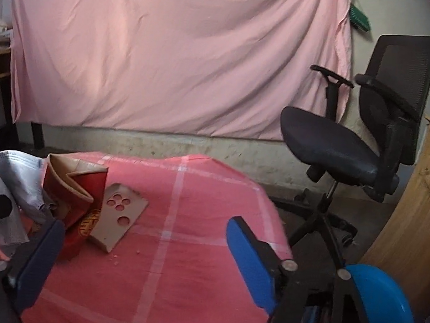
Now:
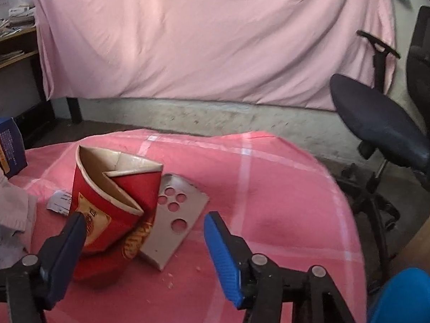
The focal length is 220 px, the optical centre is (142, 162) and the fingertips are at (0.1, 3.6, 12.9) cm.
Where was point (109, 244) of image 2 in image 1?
[69, 225]
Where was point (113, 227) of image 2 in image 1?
[72, 213]
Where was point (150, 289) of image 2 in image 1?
[99, 264]
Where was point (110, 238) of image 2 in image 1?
[70, 221]
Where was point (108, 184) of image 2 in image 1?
[69, 181]
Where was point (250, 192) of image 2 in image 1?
[182, 198]
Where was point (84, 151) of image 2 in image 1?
[53, 158]
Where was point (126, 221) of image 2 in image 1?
[81, 208]
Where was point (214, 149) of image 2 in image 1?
[155, 166]
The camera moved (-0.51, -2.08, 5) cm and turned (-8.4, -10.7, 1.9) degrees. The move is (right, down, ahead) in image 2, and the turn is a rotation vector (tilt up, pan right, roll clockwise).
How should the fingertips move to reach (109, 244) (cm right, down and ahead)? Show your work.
Same point in image 1: (69, 225)
Lens distortion: small
Without the rotation = (69, 225) rotated by (8.4, 10.7, -1.9) degrees = (115, 191)
Shift in y = 191 − 244 = -53 px
Pixels from centre = 191 − 162 = 29 px
Depth = (focal length × move down − pixels from centre × move ahead) ÷ shift = (220 × (-2.08) − 29 × 5) ÷ (-53) = (-457.6 − 145) ÷ (-53) = -602.6 ÷ (-53) = 11.4 cm
Right of the camera ≈ -1.8 cm
Down from the camera ≈ 4.5 cm
Offset = (right, down, depth) − fingertips = (-1.8, 4.5, 11.4) − (0.1, 3.6, 12.9) = (-1.9, 0.9, -1.5) cm
Between the fingers? yes
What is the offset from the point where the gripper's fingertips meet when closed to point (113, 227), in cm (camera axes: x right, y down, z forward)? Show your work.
Same point in image 1: (72, 213)
Lens distortion: small
Without the rotation = (72, 213) rotated by (8.4, 10.7, -1.9) degrees = (117, 180)
Shift in y = 180 − 227 = -47 px
Pixels from centre = 180 − 162 = 18 px
Depth = (focal length × move down − pixels from centre × move ahead) ÷ shift = (220 × (-2.08) − 18 × 5) ÷ (-47) = (-457.6 − 90) ÷ (-47) = -547.6 ÷ (-47) = 11.7 cm
Right of the camera ≈ -1.6 cm
Down from the camera ≈ 3.6 cm
Offset = (right, down, depth) − fingertips = (-1.6, 3.6, 11.7) − (0.1, 3.6, 12.9) = (-1.7, 0.0, -1.2) cm
Between the fingers? yes
